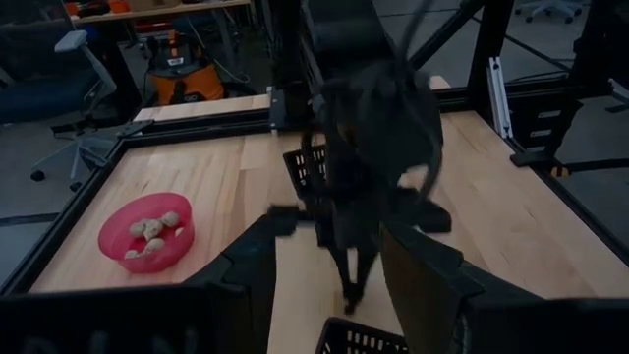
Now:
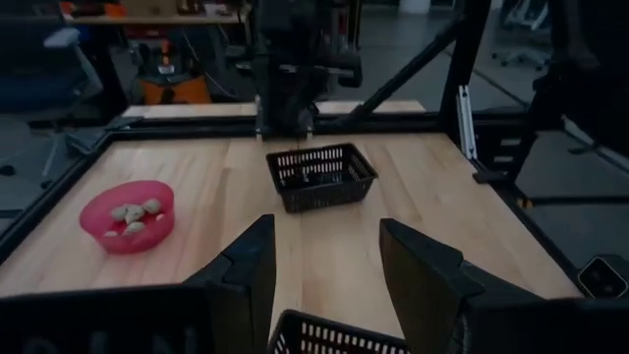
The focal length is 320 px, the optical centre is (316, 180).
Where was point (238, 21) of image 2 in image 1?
[242, 2]
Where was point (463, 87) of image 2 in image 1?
[494, 58]
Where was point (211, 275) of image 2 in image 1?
on the gripper
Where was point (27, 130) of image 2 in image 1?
[51, 135]
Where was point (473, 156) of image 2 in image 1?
[508, 135]
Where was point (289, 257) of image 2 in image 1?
[316, 266]
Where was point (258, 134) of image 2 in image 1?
[274, 129]
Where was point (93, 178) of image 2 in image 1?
[110, 191]
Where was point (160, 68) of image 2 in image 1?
[170, 60]
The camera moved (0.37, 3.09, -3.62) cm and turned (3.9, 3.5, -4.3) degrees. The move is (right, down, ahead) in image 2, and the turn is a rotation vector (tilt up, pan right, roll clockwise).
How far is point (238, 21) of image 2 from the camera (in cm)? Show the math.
Match in image 1: (242, 2)
Lens distortion: small
Corrected for the turn = (242, 2) rotated by (-3.9, -3.5, 4.3) degrees = (237, 22)
Disparity in x = 237 - 238 = -1 px, too small to triangulate
Depth by eye ≈ 246.0 cm
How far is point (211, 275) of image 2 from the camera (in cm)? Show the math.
Match in image 1: it moves with the camera, so can't triangulate
Depth by eye ≈ 6.3 cm
